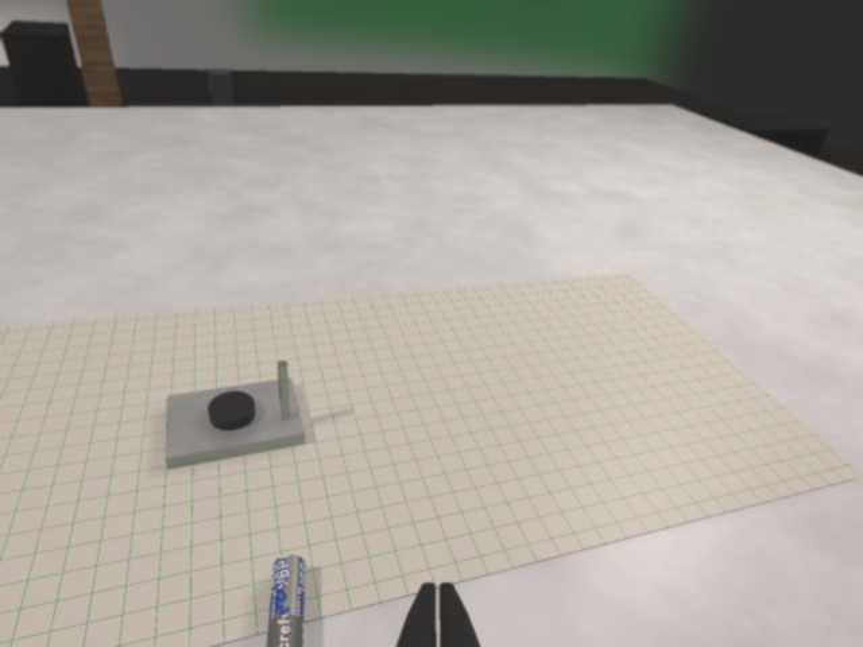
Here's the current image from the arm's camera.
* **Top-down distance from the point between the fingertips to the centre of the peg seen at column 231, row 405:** 184 mm
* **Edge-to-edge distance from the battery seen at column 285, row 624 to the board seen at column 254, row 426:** 74 mm
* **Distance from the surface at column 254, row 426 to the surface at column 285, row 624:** 119 mm
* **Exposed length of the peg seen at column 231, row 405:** 7 mm
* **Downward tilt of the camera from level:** 34°
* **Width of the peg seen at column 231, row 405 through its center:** 25 mm
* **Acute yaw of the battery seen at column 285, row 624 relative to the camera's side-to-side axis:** 81°
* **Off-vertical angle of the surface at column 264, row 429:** 90°
